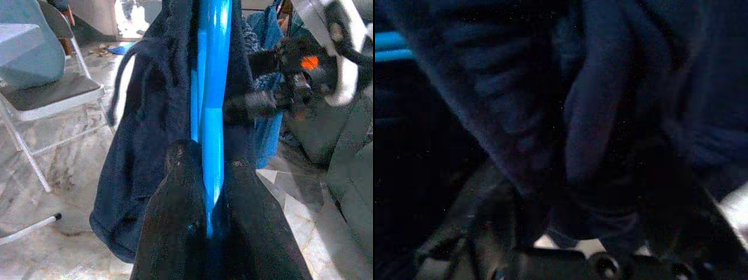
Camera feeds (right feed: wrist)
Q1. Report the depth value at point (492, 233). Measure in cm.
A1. 5.9 cm

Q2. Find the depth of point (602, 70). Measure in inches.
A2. 2.4 in

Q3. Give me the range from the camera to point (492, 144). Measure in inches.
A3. 2.4 in

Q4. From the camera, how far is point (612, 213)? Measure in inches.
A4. 3.2 in

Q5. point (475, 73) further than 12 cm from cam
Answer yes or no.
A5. No

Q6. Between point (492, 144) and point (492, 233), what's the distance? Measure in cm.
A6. 2.2 cm

